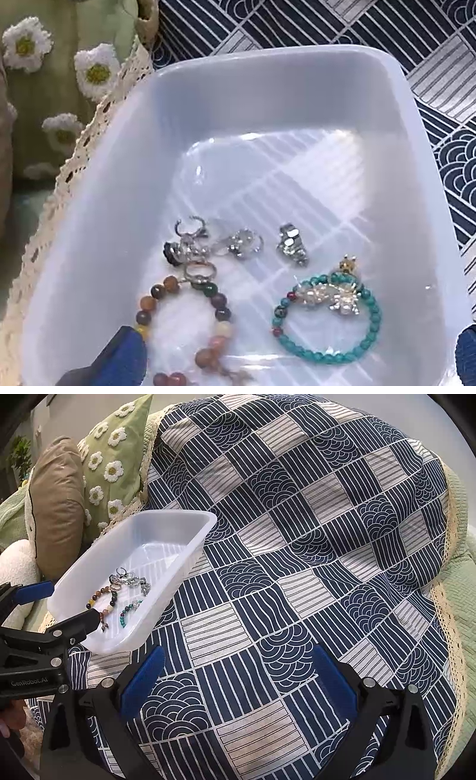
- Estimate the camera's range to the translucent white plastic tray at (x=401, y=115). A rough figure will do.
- ~0.23 m
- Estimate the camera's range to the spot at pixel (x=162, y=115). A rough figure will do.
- ~0.33 m
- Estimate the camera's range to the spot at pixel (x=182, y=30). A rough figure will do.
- ~0.35 m
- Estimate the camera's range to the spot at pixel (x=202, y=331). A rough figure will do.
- ~0.23 m
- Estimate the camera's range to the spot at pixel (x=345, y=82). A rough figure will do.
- ~0.30 m
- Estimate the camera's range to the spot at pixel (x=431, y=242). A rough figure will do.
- ~0.16 m
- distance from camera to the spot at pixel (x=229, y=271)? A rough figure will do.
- ~0.26 m
